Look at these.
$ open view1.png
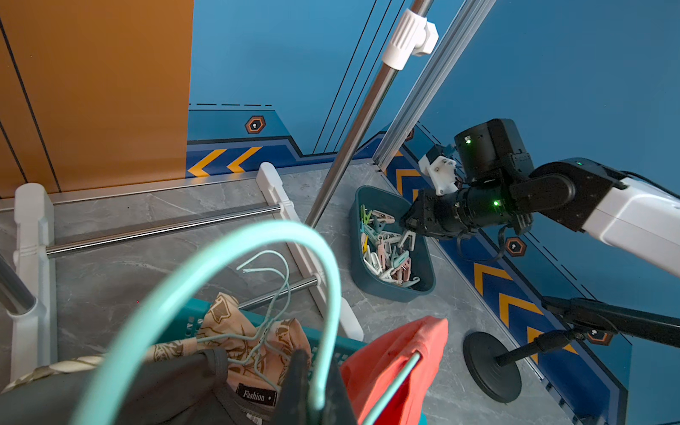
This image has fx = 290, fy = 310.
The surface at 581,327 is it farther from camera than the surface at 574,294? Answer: No.
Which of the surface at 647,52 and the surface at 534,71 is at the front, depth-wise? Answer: The surface at 647,52.
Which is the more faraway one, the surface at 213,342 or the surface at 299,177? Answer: The surface at 299,177.
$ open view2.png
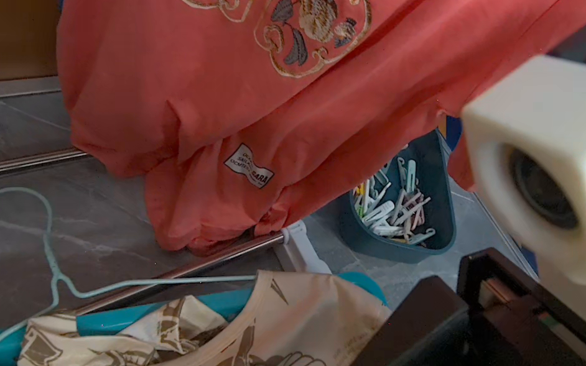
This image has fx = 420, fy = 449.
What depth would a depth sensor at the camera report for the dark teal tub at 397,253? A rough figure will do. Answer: 21 inches.
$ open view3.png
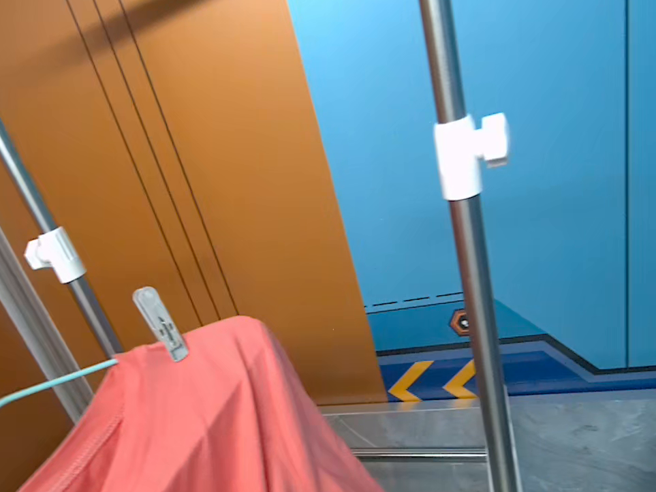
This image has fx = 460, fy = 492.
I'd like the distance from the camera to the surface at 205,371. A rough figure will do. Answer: 13 inches.
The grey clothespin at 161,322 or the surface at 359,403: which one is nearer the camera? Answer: The grey clothespin at 161,322.
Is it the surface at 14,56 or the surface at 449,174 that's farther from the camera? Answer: The surface at 14,56.
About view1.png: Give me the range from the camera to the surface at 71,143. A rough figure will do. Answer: 16 inches.
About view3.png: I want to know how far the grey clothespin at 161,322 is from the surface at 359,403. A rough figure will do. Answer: 20 inches.
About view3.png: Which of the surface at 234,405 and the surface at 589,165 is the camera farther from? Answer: The surface at 589,165.
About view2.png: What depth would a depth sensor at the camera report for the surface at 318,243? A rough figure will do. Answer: 22 inches.
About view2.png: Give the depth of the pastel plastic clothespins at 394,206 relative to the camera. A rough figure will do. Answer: 23 inches.
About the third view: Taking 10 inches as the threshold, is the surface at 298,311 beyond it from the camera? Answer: Yes.
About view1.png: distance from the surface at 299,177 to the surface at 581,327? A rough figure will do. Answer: 23 inches.
